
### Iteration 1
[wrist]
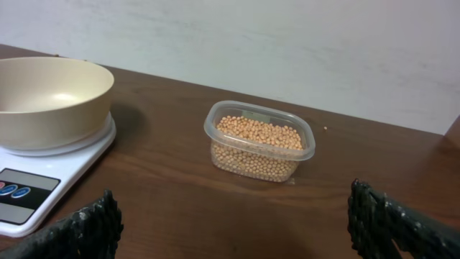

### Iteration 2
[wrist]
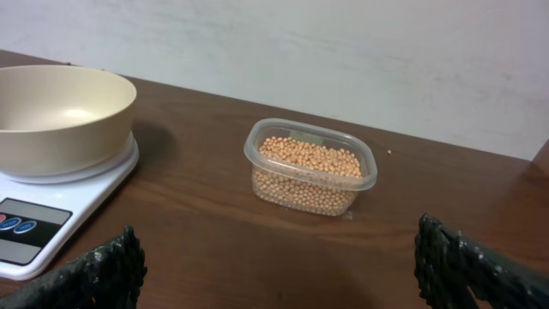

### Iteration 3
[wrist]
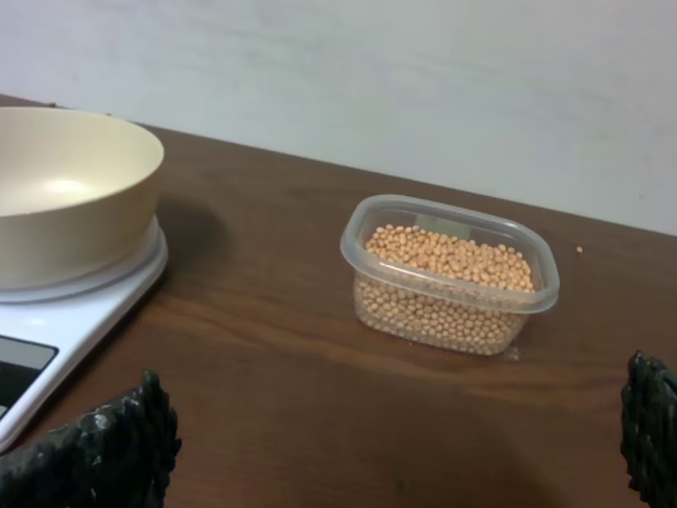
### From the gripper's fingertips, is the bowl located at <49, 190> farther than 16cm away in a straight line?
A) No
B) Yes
B) Yes

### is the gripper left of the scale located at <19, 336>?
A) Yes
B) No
B) No

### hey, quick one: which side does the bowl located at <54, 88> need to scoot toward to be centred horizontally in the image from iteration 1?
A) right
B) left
A) right

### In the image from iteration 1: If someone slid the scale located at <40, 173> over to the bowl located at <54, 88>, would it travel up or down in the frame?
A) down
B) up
B) up

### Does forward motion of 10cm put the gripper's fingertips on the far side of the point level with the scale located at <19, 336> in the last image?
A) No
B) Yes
A) No

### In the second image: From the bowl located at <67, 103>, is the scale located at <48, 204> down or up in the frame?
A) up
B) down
B) down

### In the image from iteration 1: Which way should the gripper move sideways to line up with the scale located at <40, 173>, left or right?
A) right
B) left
B) left

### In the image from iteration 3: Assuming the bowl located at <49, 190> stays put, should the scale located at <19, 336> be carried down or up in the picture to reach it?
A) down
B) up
B) up

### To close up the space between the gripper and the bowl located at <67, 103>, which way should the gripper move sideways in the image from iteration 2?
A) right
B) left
B) left

